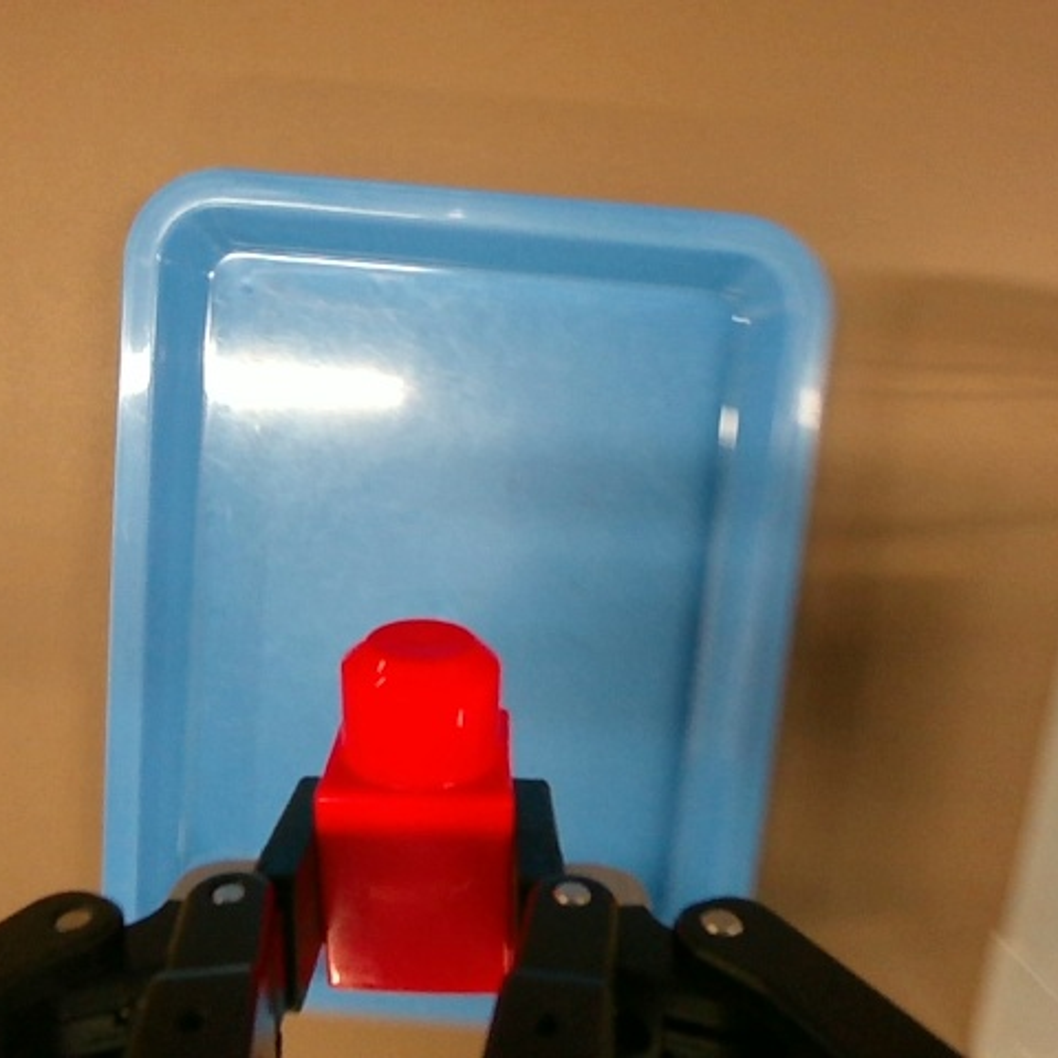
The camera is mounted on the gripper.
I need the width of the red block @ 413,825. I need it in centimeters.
3.2 cm

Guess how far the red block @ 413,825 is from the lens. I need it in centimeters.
13.3 cm

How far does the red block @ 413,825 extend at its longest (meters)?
0.061 m

